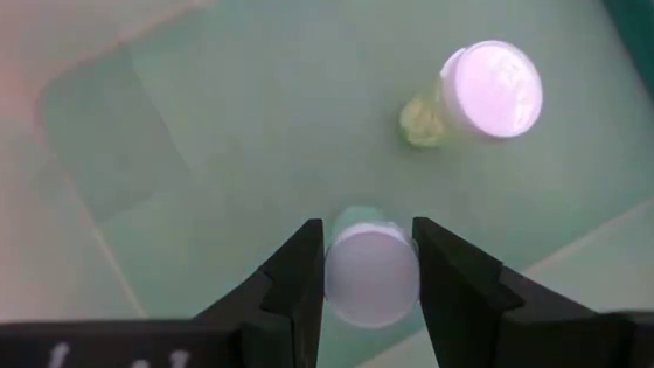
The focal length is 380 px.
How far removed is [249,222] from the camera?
5.86 inches

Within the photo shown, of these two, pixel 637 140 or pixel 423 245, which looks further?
pixel 637 140

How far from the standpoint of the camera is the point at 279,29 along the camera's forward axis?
0.489 ft

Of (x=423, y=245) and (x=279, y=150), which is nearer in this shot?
(x=423, y=245)

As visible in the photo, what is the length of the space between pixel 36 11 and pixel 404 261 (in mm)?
171

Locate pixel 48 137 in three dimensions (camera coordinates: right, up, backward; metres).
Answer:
(-0.111, 0.019, -0.152)

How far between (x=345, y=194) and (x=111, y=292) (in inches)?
3.92

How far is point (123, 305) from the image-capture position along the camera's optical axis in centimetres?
15.0

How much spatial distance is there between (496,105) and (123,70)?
13.9 cm

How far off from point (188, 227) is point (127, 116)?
50mm

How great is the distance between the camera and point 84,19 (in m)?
0.149

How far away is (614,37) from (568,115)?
3.9cm

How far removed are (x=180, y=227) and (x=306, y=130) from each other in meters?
0.063

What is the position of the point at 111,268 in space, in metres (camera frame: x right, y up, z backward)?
(-0.085, -0.033, -0.150)

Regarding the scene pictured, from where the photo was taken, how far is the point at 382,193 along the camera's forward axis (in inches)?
5.93

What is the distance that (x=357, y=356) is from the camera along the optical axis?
14.7cm

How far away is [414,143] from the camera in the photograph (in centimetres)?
14.6

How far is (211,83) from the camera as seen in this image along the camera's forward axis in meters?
0.150

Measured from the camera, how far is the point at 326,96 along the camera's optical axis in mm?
148

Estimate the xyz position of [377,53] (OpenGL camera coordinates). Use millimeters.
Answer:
(21, 52, -149)
